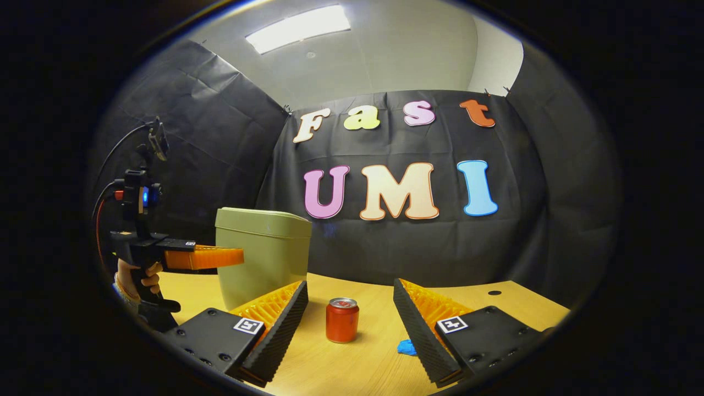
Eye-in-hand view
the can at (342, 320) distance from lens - 24.6 cm
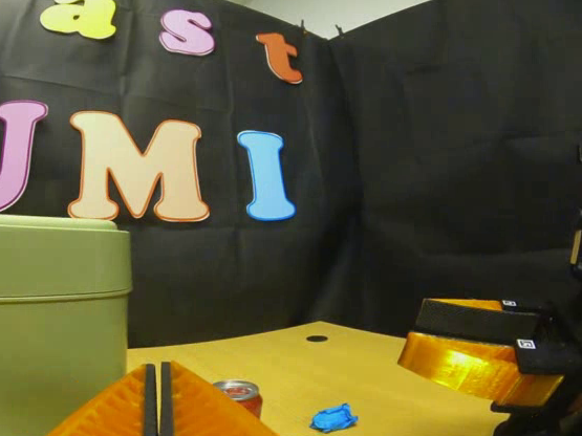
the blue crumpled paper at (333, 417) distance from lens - 37.7 cm
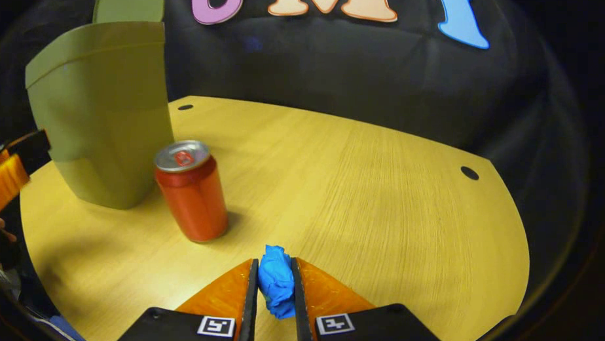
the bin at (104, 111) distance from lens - 15.1 cm
